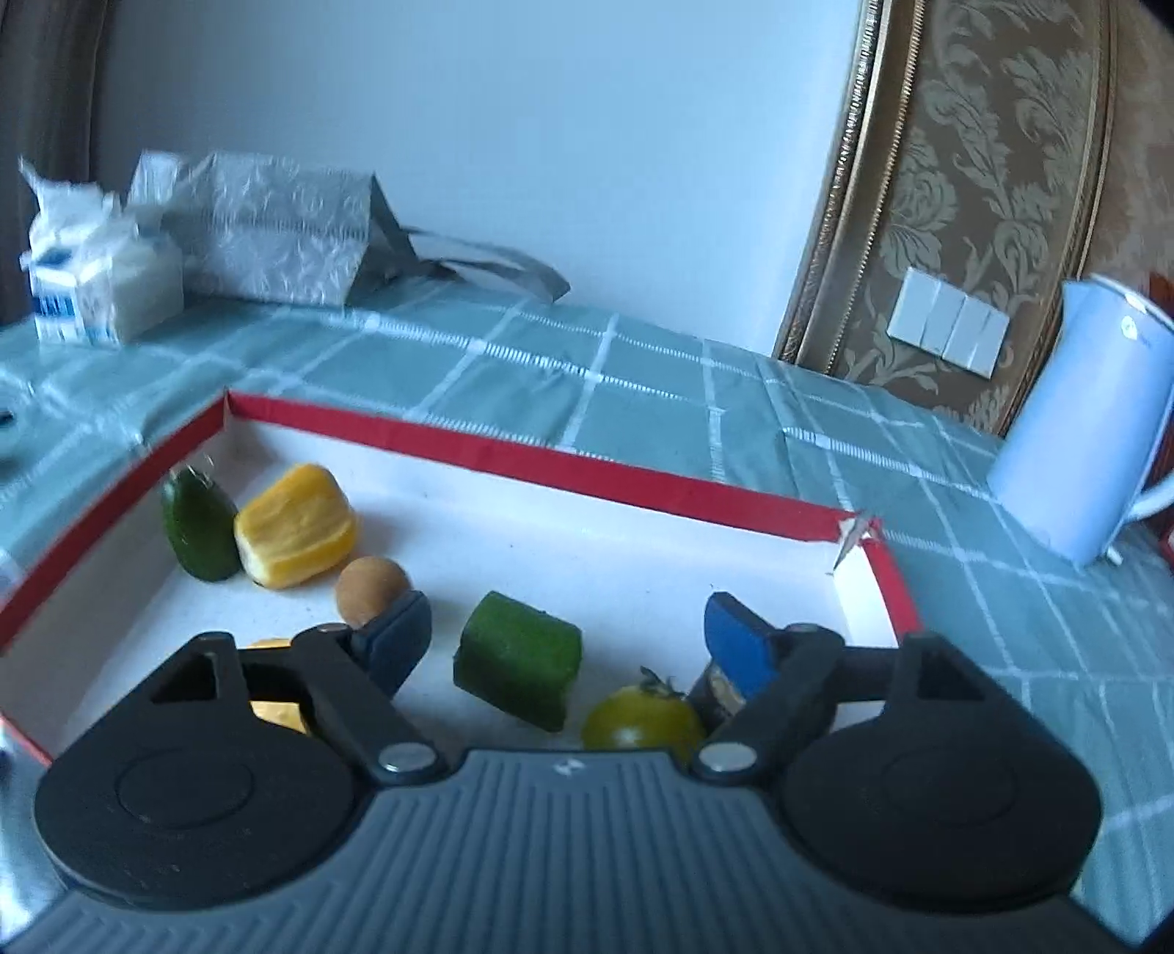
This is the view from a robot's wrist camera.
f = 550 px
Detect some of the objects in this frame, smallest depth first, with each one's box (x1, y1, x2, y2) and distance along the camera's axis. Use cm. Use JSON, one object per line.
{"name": "green tomato", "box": [581, 667, 705, 764], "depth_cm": 13.1}
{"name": "green vegetable piece", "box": [453, 591, 582, 732], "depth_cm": 14.6}
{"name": "green vegetable piece", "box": [162, 467, 241, 582], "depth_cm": 16.6}
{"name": "brown round fruit", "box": [335, 556, 411, 629], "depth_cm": 16.6}
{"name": "yellow corn piece", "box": [234, 464, 358, 589], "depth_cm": 18.4}
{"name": "red and white box", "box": [0, 393, 919, 755], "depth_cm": 23.3}
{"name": "silver bag", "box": [127, 152, 569, 306], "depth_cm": 39.7}

